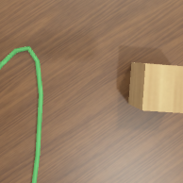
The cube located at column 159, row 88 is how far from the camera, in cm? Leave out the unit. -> 24
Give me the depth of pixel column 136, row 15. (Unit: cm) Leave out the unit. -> 27
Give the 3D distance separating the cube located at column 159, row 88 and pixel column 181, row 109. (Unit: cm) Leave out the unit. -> 2
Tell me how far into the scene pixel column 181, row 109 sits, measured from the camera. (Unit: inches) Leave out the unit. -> 10
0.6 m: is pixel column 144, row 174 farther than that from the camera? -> no
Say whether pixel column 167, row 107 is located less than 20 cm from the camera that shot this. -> no
